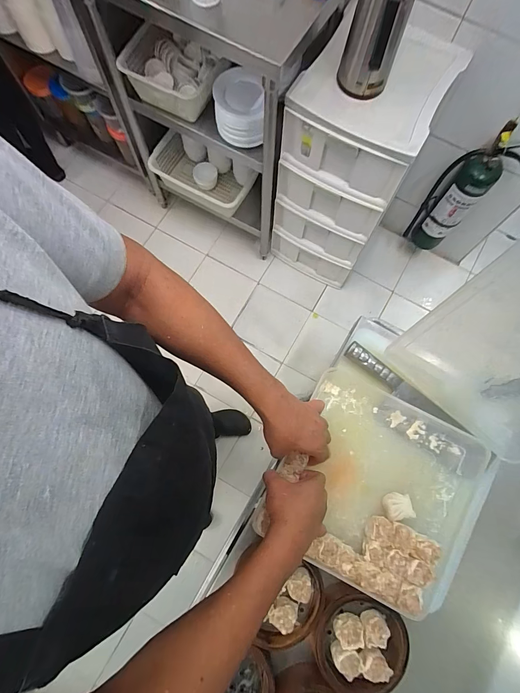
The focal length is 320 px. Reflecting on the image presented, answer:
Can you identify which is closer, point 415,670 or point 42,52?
point 415,670

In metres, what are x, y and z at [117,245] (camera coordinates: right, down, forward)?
(-0.138, -0.092, 0.324)

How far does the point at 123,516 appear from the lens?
21.5cm

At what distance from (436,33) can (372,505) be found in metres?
1.30

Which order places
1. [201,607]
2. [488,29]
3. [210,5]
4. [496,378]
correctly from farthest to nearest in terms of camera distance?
1. [488,29]
2. [210,5]
3. [496,378]
4. [201,607]

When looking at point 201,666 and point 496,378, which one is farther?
point 496,378

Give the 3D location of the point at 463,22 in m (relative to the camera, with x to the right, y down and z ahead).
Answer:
(0.567, -0.879, 1.017)

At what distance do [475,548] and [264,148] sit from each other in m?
1.28

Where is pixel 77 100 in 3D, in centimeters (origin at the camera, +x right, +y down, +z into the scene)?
(-72.8, -95.3, 141.8)

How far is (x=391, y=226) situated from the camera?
163.5cm

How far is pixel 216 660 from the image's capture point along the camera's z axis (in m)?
0.26

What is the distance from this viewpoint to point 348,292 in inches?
63.39

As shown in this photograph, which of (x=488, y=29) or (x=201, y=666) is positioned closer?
(x=201, y=666)

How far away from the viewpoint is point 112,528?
20.6 cm

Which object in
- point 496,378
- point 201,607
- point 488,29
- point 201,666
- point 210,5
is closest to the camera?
point 201,666

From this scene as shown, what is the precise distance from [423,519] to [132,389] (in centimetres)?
51.3

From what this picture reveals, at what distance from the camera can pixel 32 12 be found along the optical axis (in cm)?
122.7

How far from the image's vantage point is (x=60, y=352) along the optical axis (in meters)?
0.20

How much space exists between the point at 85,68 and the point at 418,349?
150.6 cm

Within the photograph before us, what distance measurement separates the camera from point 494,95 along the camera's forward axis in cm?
110.0

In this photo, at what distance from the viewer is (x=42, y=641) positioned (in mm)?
154

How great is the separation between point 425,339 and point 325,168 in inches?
31.53

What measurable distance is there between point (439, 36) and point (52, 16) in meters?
1.21
